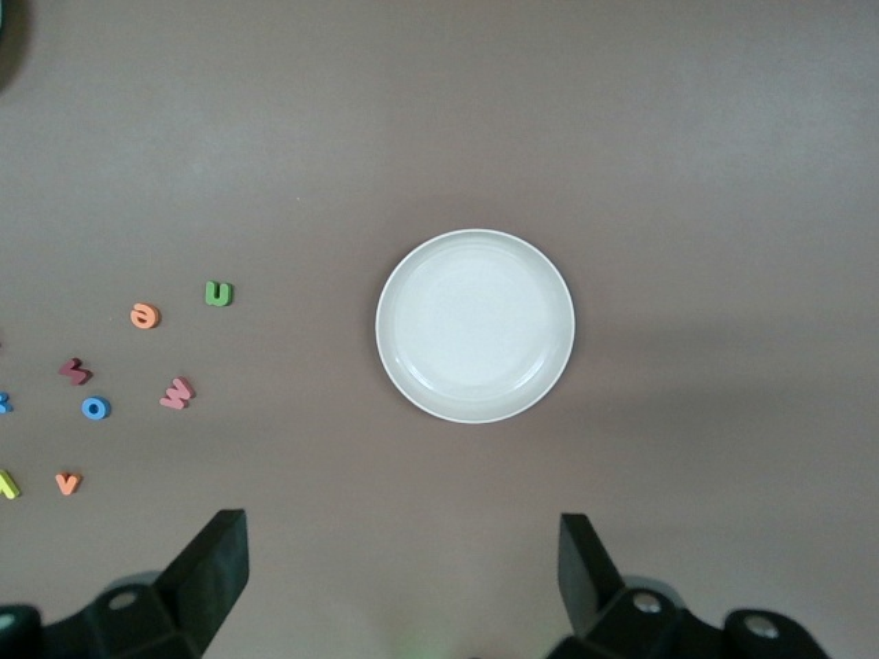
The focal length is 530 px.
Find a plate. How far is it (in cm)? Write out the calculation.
Pixel: (474, 316)
Edge pixels: (377, 326), (574, 326)
Apparent span = 574 − 377 = 197 px
Physical span ≈ 19.8 cm
Distance = focal length × physical span / apparent span = 530 × 19.8 / 197 = 53.3 cm
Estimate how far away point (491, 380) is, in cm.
56.1
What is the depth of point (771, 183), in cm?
52.0
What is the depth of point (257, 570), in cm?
61.9
